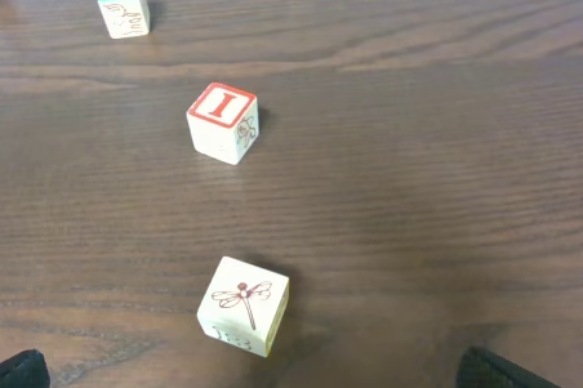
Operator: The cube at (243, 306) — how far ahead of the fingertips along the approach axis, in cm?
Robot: The cube at (243, 306) is 7.1 centimetres ahead.
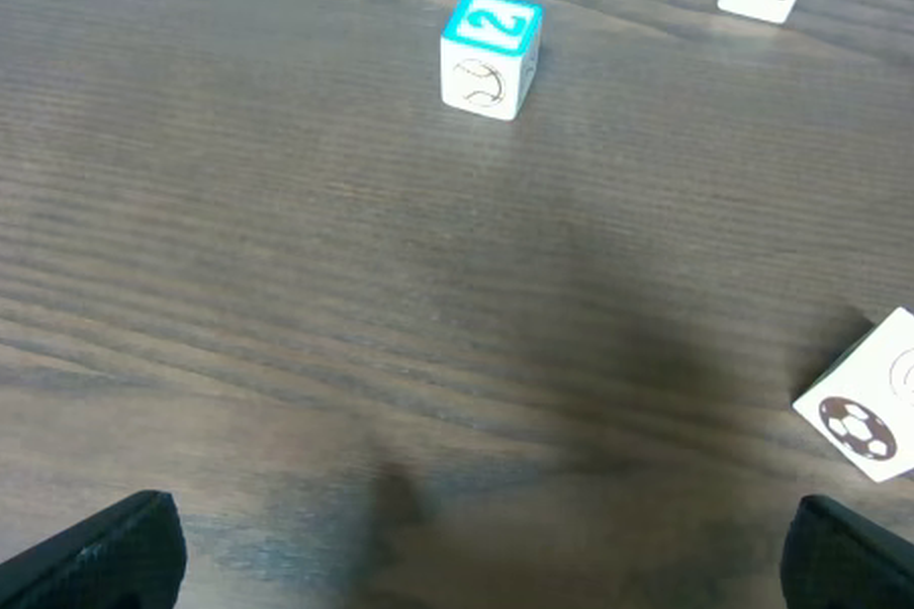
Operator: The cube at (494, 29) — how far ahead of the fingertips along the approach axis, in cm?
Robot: The cube at (494, 29) is 17.1 centimetres ahead.
